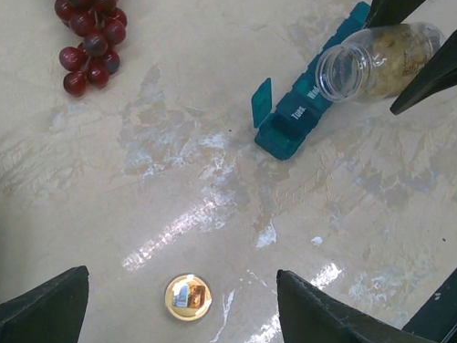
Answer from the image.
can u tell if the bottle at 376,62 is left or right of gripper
right

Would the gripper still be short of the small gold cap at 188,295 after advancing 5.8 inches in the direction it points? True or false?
false

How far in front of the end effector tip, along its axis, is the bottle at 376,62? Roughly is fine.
6 inches

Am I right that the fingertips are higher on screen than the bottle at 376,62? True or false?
false

